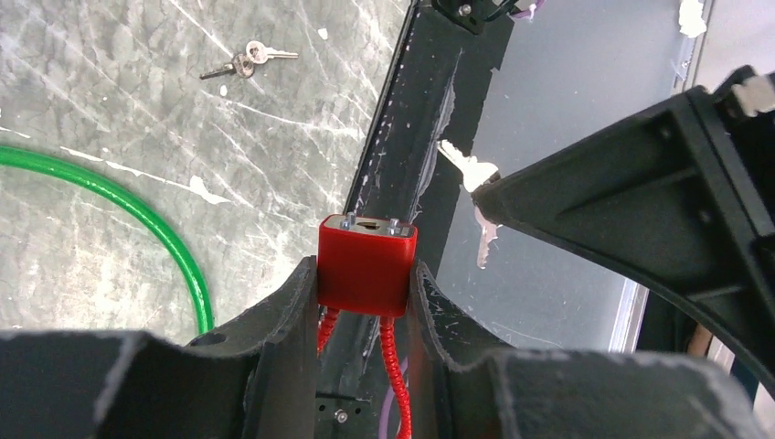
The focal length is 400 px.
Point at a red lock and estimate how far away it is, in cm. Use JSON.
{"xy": [366, 246], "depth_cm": 13.0}
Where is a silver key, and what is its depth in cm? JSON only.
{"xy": [260, 52], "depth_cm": 33.0}
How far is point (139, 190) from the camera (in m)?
0.30
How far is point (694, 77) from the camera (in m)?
0.71
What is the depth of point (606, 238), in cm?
14.5
